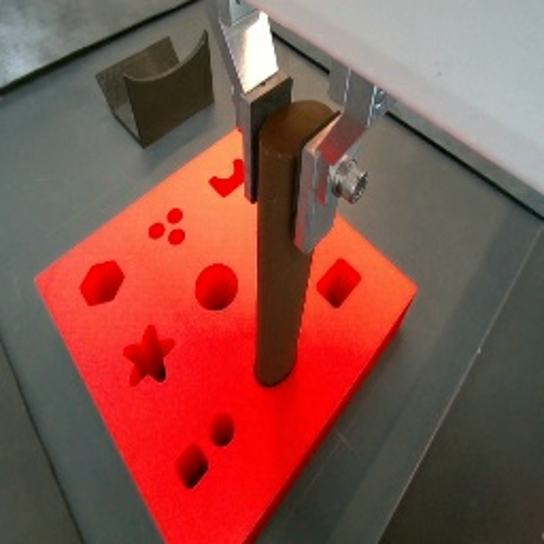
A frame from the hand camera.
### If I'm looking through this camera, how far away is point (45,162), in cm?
42 centimetres

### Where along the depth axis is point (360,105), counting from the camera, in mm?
97 millimetres

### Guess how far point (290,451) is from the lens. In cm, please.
22 centimetres

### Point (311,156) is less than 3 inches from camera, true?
no

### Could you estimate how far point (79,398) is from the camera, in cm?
28 centimetres

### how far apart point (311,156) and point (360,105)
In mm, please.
21 millimetres

